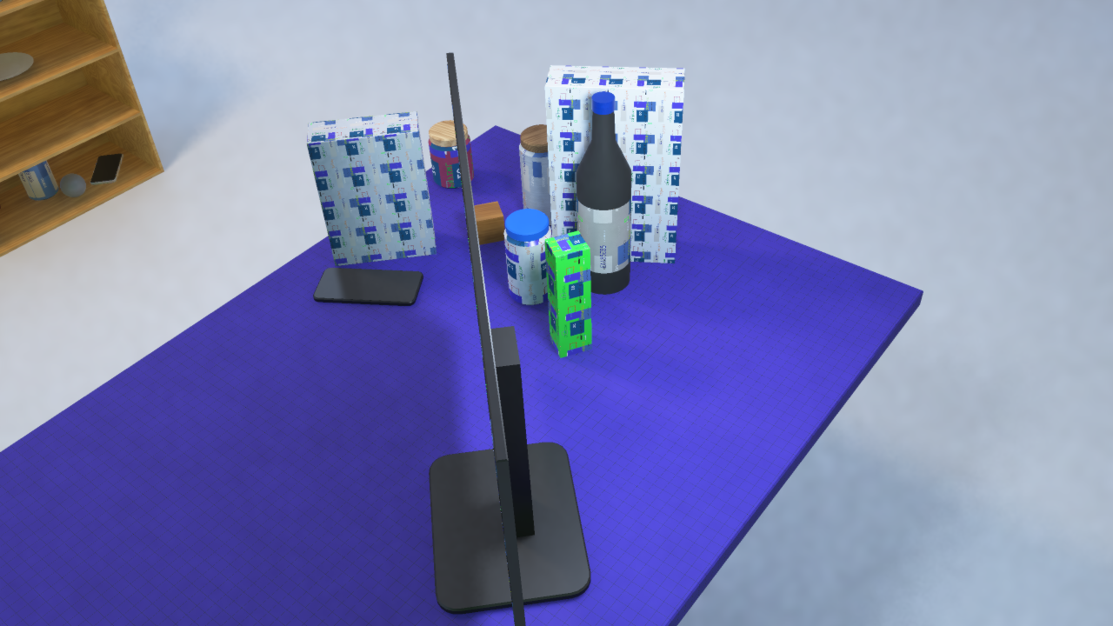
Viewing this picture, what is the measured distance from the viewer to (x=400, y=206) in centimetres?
146.7

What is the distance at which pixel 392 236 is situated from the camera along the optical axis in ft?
4.919

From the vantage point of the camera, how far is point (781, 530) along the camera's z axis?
188.4cm

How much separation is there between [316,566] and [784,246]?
83.3 cm

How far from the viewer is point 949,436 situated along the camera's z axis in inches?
80.47

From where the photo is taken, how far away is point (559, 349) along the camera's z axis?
4.403 feet

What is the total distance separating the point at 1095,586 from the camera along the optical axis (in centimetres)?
176.9

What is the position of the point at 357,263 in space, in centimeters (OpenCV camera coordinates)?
(-30.5, -7.7, 152.3)

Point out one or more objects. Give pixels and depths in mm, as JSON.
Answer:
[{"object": "bottle", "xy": [605, 201], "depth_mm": 1338}]

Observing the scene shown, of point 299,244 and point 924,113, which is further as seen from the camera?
point 924,113

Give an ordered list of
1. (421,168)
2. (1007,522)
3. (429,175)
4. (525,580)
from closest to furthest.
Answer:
(525,580)
(421,168)
(429,175)
(1007,522)

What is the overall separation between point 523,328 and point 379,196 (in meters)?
0.290

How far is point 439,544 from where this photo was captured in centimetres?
111.7

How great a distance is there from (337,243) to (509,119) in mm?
1656

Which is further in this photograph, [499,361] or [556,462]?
[556,462]

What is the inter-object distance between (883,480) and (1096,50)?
208.5 cm

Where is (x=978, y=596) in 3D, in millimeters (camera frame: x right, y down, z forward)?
(750, 503, 1764)

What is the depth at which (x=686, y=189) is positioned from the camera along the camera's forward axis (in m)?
2.746
